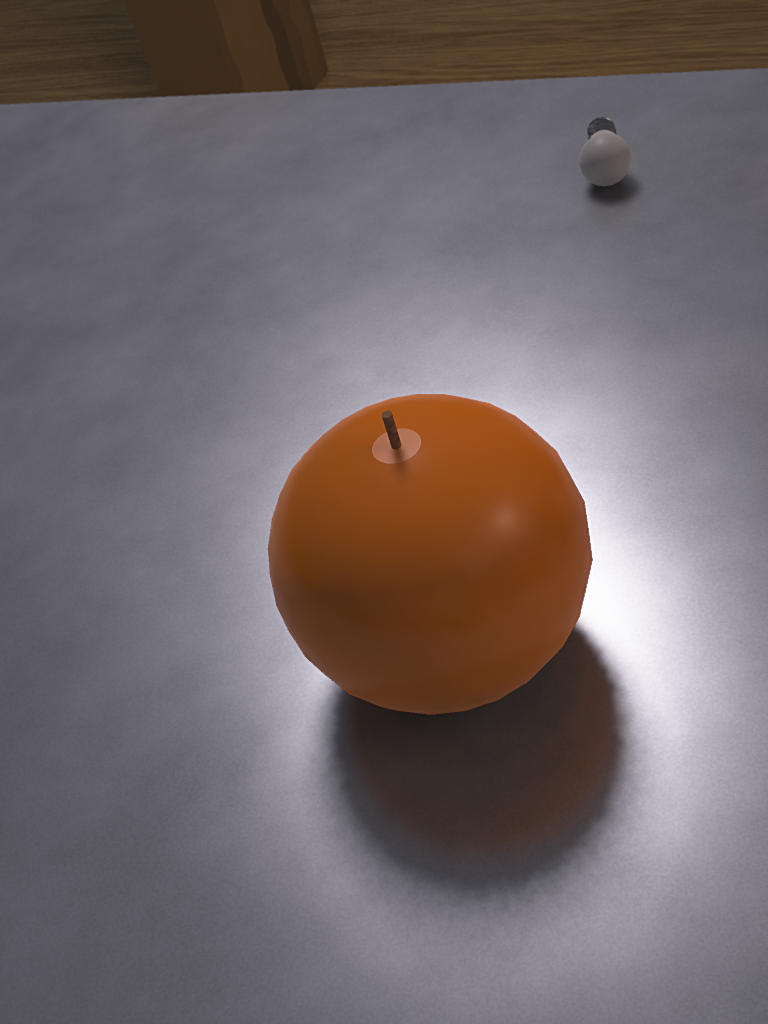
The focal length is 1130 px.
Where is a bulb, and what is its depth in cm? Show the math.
Position in the image: (604, 154)
Edge pixels: (584, 146), (630, 159)
Apparent size = √((630 − 584)² + (159 − 146)²) = 48 px
Physical size ≈ 1.9 cm
Depth = focal length × physical size / apparent size = 1130 × 1.9 / 48 = 44.7 cm
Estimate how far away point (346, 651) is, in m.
0.27
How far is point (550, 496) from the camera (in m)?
0.27
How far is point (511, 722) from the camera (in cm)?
30.2
